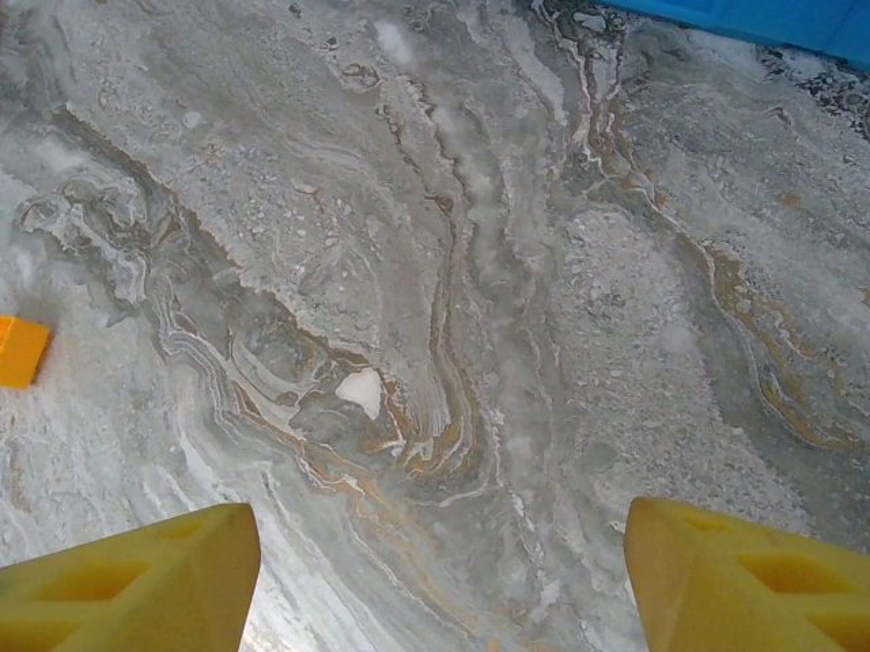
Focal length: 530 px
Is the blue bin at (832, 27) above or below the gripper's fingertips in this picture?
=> Above.
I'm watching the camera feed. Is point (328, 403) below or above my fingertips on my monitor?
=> Above.
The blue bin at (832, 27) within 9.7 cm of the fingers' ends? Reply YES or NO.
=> NO.
